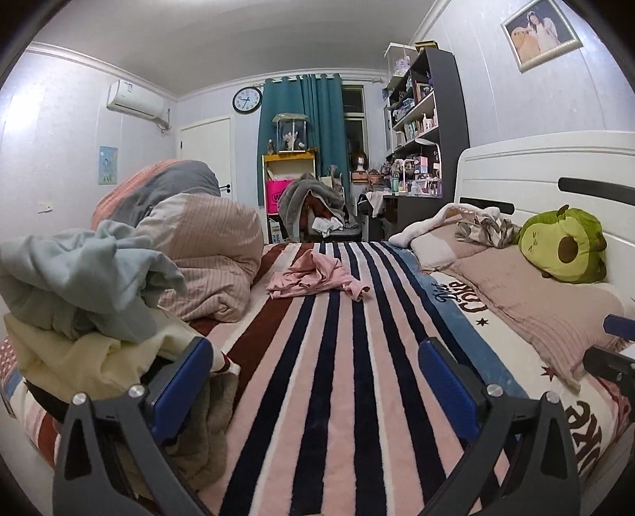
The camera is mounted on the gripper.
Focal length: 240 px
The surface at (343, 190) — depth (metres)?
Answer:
about 2.89 metres
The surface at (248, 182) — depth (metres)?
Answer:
about 3.02 metres
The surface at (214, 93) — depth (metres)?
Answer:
about 2.62 metres
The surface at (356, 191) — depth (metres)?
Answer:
about 3.01 metres
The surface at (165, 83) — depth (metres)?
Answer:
about 2.13 metres
